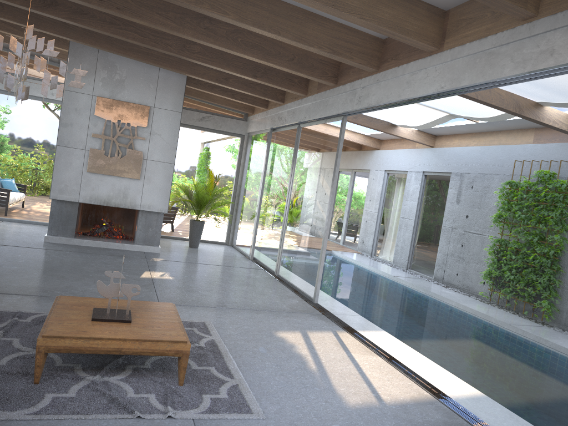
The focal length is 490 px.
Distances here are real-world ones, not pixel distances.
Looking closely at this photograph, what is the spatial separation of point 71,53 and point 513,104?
24.0 feet

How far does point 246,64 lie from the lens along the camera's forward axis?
25.3ft

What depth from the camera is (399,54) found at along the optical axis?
545 centimetres

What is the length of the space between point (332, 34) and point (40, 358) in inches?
173

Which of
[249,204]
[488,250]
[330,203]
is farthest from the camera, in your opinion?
[249,204]

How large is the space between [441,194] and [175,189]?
6.17 m

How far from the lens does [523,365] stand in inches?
230

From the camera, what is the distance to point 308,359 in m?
4.73

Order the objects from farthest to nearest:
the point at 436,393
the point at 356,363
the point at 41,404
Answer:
the point at 356,363 → the point at 436,393 → the point at 41,404

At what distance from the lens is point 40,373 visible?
133 inches

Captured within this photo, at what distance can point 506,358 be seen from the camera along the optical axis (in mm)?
6065

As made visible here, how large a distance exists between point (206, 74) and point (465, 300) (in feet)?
20.6

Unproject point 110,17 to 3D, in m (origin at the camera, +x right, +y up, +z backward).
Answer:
(-2.47, 2.79, -7.01)

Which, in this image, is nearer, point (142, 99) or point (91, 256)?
point (91, 256)

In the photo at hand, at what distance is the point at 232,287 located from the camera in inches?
290

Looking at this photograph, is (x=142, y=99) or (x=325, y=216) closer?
(x=325, y=216)

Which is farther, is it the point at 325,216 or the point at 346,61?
the point at 325,216

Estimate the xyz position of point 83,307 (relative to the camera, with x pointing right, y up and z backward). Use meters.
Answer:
(-1.68, -0.79, -4.13)

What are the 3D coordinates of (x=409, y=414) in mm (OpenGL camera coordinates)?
(981, -1575, -3841)

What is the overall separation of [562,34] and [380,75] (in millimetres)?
2536

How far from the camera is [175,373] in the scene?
392cm

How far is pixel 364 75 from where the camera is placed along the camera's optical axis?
20.3 ft

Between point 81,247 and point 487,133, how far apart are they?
831cm
